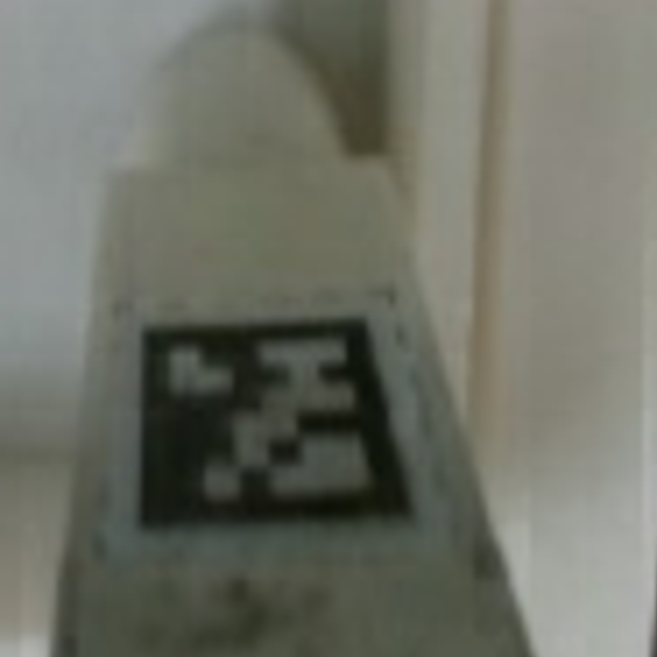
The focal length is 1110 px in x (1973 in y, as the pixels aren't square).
[INFO] the point at (483, 250) to the point at (3, 17) dist (cm): 6
[INFO] the point at (505, 377) z distance from camera (cm): 13
[INFO] depth at the point at (3, 17) (cm): 14
[INFO] camera depth of the point at (483, 250) (cm): 12
[INFO] the point at (554, 116) camera distance (cm): 12
[INFO] the point at (81, 279) observed depth (cm): 14
[INFO] depth at the point at (413, 95) (cm): 13
[INFO] distance camera to the point at (604, 307) (cm): 13
